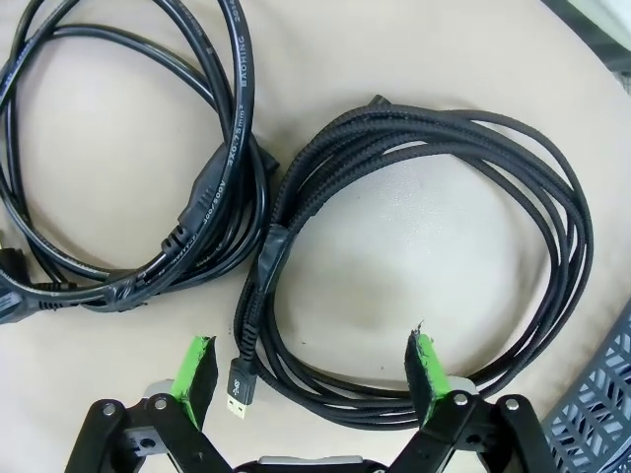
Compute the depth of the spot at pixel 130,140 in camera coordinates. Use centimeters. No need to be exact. Approx. 14 cm.
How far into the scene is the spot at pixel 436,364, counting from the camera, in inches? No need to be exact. Approx. 4 in.
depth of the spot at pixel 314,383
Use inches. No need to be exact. Approx. 7 in.
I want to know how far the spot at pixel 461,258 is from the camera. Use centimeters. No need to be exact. Approx. 17 cm.
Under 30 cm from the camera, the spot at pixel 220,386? Yes.
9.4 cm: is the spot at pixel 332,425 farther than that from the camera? Yes.
